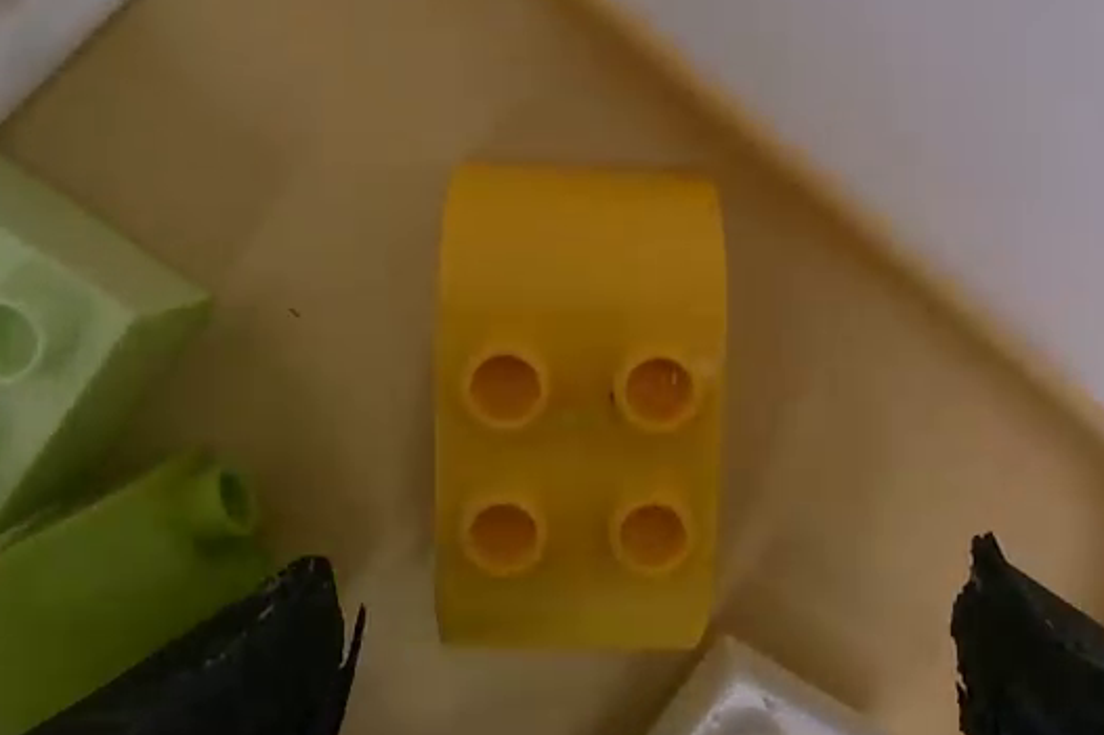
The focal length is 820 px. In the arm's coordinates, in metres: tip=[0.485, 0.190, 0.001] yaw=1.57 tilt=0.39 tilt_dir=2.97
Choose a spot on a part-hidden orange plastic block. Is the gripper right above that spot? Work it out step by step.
Part-hidden orange plastic block: pixel (584, 278)
Going straight down, the gripper lands at: (645, 605)
Gap right in the picture ≈ -0.006 m
Gap up in the picture ≈ 0.039 m
Picture right, in the arm's axes = (cos(yaw), sin(yaw)) = (cos(1.57), sin(1.57)) = (0.001, 1.000)
Picture up, in the arm's axes = (-sin(yaw), cos(yaw)) = (-1.000, 0.001)
Move = gap right × picture right + gap up × picture up = -0.006 × (0.001, 1.000) + 0.039 × (-1.000, 0.001) = (-0.039, -0.006) m
Goal = tip + move = (0.485, 0.190) + (-0.039, -0.006) = (0.446, 0.184) m
Length of the move = √((-0.039)² + (-0.006)²) = 0.039 m
Lined up (within 0.02 m)? 0.039 ≥ 0.02, so no
